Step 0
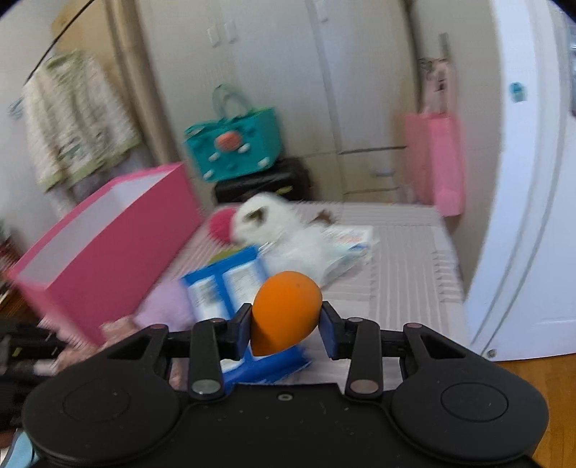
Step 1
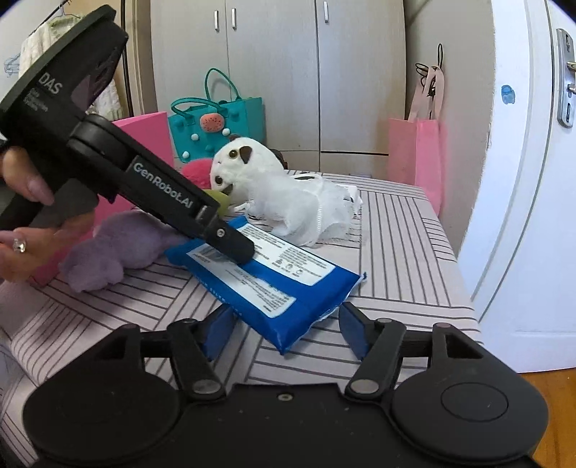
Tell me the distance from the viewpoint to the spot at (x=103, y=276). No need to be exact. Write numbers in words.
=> Seven inches
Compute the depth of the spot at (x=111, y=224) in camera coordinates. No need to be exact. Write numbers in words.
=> Eight inches
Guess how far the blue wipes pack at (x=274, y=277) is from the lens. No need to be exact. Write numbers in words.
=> Seven inches
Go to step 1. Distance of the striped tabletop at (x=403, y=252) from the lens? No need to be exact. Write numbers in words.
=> Nine inches
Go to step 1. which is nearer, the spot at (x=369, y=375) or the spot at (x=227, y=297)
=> The spot at (x=369, y=375)
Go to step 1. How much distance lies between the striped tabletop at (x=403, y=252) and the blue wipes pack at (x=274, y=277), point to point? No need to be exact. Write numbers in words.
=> Five inches
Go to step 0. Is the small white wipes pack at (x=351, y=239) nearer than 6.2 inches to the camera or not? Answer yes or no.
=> No
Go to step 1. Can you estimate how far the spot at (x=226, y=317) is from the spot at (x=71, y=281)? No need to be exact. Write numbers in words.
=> Six inches
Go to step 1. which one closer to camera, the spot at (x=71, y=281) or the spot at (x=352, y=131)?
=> The spot at (x=71, y=281)
